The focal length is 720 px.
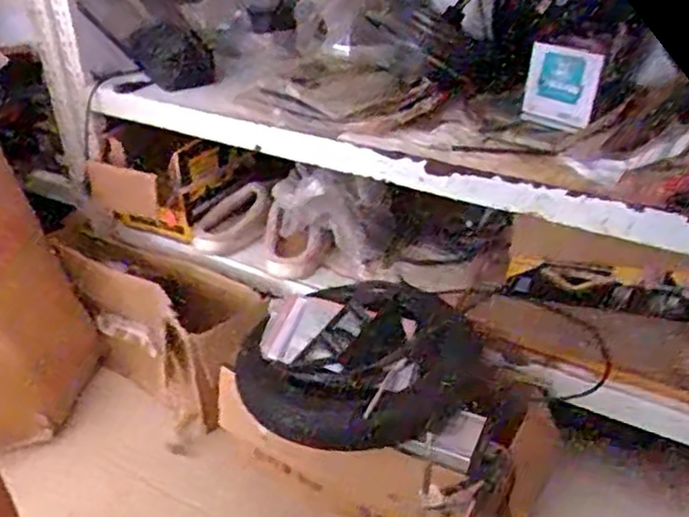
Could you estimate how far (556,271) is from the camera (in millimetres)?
1109

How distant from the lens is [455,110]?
3.751ft

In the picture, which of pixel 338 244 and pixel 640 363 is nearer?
pixel 640 363

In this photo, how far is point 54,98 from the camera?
1487 mm

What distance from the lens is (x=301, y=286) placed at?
1.291m

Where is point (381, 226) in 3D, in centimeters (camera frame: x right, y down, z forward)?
(6.4, -5.4, 123.5)

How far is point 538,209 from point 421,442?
0.360 metres

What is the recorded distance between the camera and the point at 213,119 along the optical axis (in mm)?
1255

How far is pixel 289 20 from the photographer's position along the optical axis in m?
1.358

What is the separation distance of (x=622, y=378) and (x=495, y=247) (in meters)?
0.270

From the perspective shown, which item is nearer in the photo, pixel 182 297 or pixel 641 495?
pixel 641 495

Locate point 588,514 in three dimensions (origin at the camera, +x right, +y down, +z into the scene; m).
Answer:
(0.330, 0.346, 0.970)

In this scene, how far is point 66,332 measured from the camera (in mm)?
1424

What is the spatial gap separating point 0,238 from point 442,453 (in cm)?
99.4

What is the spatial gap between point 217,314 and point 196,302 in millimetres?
68

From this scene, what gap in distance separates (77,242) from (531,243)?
90.2cm

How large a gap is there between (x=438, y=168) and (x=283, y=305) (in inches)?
12.88

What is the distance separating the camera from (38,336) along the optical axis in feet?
4.679

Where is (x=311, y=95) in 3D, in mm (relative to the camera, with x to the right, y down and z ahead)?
(-55, -267, 1176)

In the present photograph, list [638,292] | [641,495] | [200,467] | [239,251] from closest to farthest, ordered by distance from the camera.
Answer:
[641,495], [638,292], [200,467], [239,251]

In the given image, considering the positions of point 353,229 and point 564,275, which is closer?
point 564,275

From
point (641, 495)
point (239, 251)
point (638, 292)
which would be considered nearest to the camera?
point (641, 495)

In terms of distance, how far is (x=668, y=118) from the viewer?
34.83 inches
